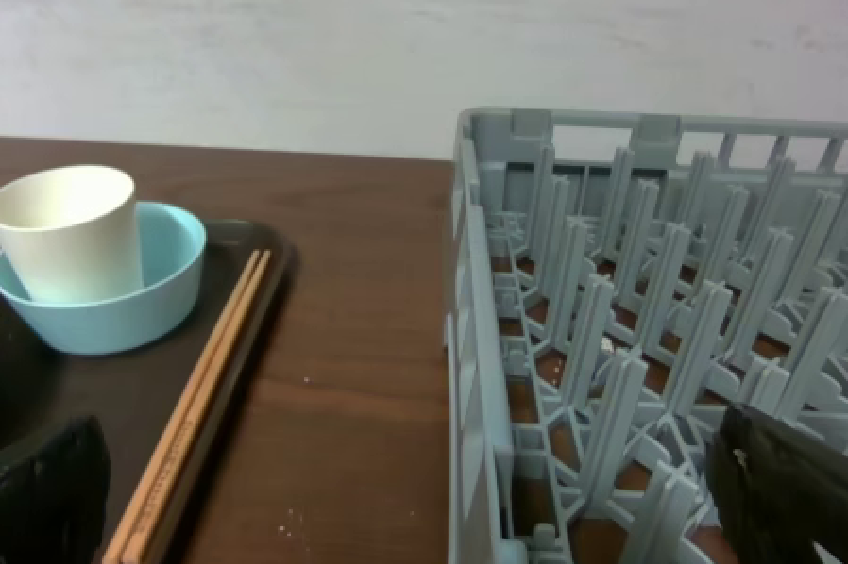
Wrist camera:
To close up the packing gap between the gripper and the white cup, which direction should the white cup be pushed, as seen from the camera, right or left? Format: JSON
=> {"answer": "right"}
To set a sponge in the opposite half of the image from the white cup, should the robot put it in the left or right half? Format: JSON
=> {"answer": "right"}
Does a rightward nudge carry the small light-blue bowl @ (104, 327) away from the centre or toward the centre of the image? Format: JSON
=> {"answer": "toward the centre"}
